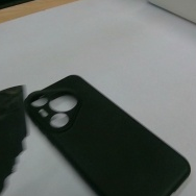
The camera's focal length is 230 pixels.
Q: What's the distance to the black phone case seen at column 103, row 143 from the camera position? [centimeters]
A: Approximately 20.6 cm.
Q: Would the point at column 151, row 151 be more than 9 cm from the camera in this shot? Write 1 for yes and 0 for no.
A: 1
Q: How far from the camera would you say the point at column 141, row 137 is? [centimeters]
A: 21.1 cm from the camera.
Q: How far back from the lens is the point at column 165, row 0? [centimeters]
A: I'd estimate 40.5 cm.
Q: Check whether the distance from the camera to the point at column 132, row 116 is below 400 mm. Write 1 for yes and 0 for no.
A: 1
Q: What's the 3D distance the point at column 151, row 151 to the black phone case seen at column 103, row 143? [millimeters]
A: Around 43 mm, point to point.
